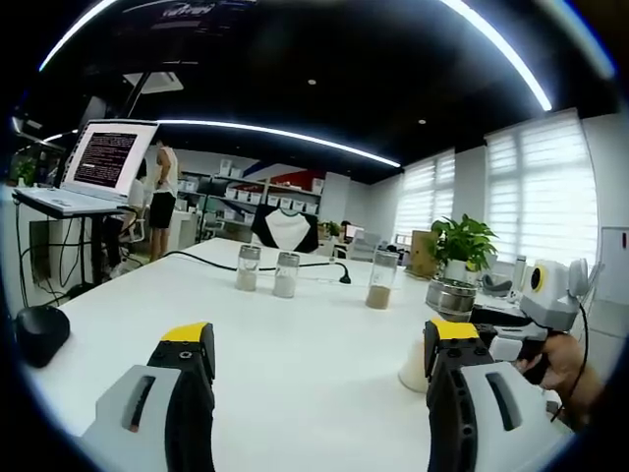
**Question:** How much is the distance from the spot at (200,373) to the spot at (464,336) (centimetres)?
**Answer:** 12.9 cm

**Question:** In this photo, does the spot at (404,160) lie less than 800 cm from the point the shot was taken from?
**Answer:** Yes

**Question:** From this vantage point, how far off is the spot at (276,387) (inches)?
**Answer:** 5.8 in

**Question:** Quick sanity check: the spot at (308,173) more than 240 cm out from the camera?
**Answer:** Yes

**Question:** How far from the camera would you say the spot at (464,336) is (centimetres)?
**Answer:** 8.2 cm

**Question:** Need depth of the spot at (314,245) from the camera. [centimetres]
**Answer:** 143.1 cm

